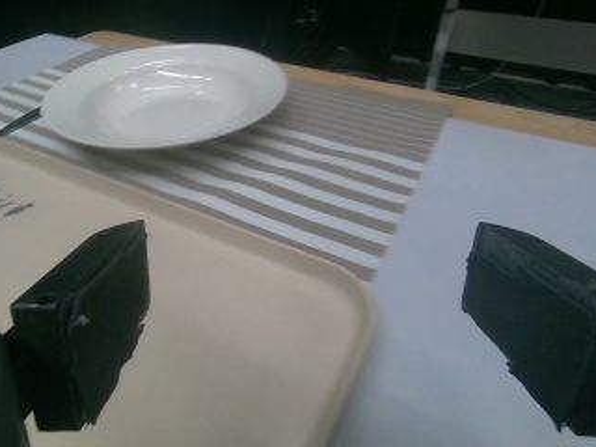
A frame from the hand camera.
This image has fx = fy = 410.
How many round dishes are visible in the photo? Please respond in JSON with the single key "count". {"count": 1}
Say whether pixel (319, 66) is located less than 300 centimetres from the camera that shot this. Yes.
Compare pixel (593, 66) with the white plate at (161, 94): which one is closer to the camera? The white plate at (161, 94).
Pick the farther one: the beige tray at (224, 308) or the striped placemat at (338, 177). The striped placemat.
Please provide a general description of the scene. The photo shows a table set with a white dish resting on a striped placemat, with a beige tray in the foreground. Two dark gripper fingers appear at the left and right edges, and the background beyond the table is dark.
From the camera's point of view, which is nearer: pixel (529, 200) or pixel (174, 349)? Pixel (174, 349).
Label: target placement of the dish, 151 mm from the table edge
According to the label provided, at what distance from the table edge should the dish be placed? The dish should be placed 151 mm from the table edge.
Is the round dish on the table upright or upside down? The round dish is upright.
